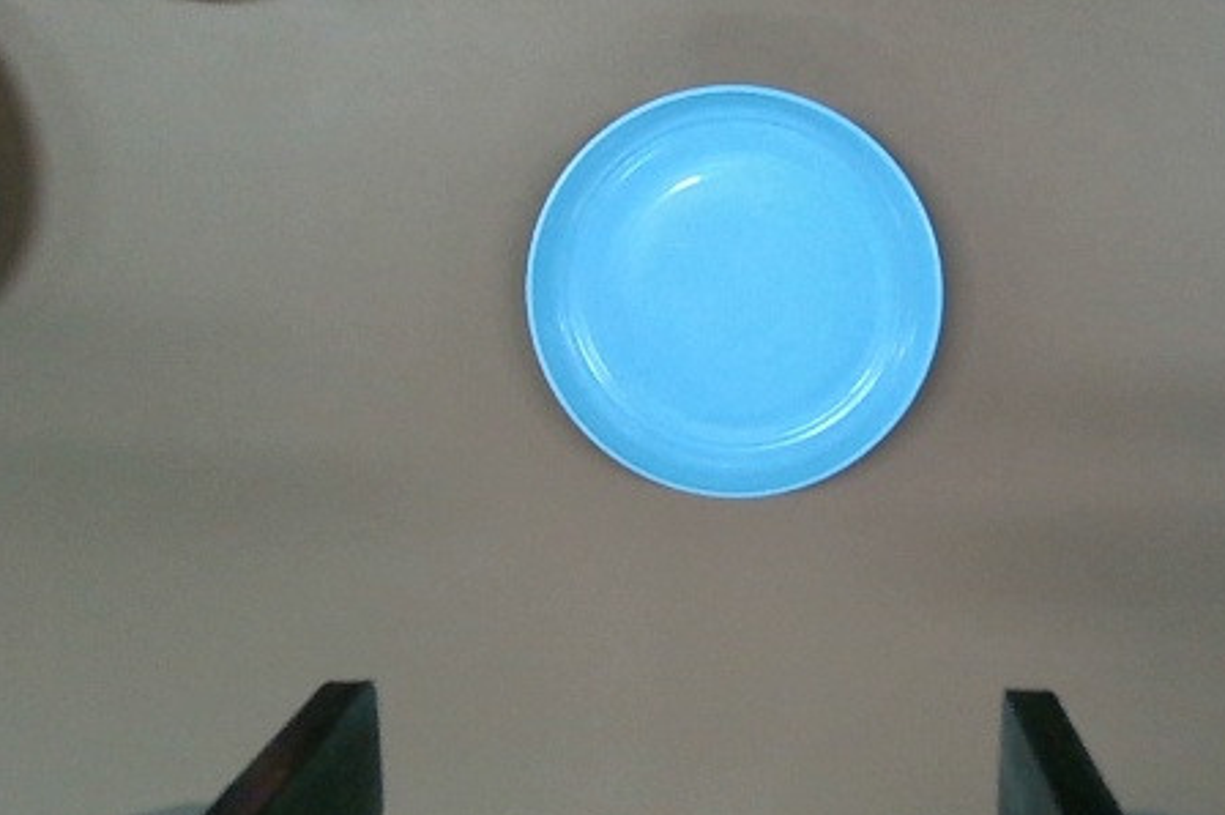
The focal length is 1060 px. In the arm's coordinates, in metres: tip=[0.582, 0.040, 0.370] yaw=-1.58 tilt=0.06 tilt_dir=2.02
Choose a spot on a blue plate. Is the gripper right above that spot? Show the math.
Blue plate: at (736, 291)
Where the gripper would land: (779, 346)
Offset right in the image ~ -0.021 m
Offset up in the image ~ 0.027 m
Image right, in the arm's axes = (cos(yaw), sin(yaw)) = (cos(-1.58), sin(-1.58)) = (-0.009, -1.000)
Image up, in the arm's axes = (-sin(yaw), cos(yaw)) = (1.000, -0.009)
Move = offset right * image right + offset up * image up = -0.021 * (-0.009, -1.000) + 0.027 * (1.000, -0.009) = (0.027, 0.021) m
New position = tip + move = (0.582, 0.040) + (0.027, 0.021) = (0.609, 0.061) m
Distance to move = sqrt(0.027**2 + 0.021**2) = 0.034 m
Lined up (within 0.02 m)? 0.034 >= 0.02, so no
